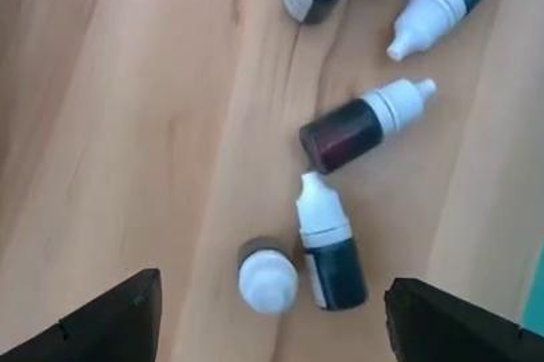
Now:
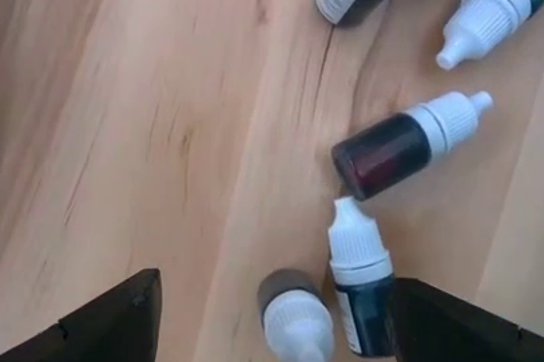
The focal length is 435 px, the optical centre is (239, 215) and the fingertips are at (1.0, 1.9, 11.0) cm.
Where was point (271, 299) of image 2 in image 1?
[246, 260]
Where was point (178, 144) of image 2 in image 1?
[165, 133]
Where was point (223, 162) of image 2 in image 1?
[205, 145]
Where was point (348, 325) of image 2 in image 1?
[314, 282]
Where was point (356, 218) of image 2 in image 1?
[320, 190]
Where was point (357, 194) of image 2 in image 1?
[321, 169]
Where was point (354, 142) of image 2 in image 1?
[318, 124]
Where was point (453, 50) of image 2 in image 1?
[401, 44]
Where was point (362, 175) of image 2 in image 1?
[325, 153]
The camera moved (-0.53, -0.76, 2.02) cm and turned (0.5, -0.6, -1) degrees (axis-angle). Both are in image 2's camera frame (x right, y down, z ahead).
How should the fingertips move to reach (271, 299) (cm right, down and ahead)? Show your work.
Match in image 1: (246, 260)
Lens distortion: small
Corrected for the turn = (246, 260) rotated by (-0.5, 0.6, 1) degrees = (250, 264)
Shift in y = 264 - 299 = -35 px
Pixels from centre = 264 - 215 = 49 px
Depth = (focal length * move down - pixels from centre * move ahead) / shift = (435 * (-0.76) - 49 * 2.02) / (-35) = (-330.6 - 98.98) / (-35) = -429.58 / (-35) = 12.3 cm
Right of the camera = (x - centre x) * depth / focal length = (271 - 239) * 12.3 / 435 = 0.9 cm
Down from the camera = (y - centre y) * depth / focal length = (299 - 215) * 12.3 / 435 = 2.4 cm
Offset = (right, down, depth) - fingertips = (0.9, 2.4, 12.3) - (1.0, 1.9, 11.0) = (-0.1, 0.5, 1.3) cm
Would closing now pinch that exact spot? maybe
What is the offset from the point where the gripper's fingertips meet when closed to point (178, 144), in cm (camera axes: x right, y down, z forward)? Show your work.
Match in image 1: (165, 133)
Lens distortion: small
Corrected for the turn = (165, 133) rotated by (-0.5, 0.6, 1) degrees = (171, 136)
Shift in y = 136 - 144 = -8 px, too small to triangulate
Estimated depth: about 13.7 cm
Right of the camera = (x - centre x) * depth / focal length = (178 - 239) * 13.7 / 435 = -1.9 cm
Down from the camera = (y - centre y) * depth / focal length = (144 - 215) * 13.7 / 435 = -2.2 cm
Offset = (right, down, depth) - fingertips = (-1.9, -2.2, 13.7) - (1.0, 1.9, 11.0) = (-2.9, -4.1, 2.7) cm
Would closing now pinch that exact spot? no
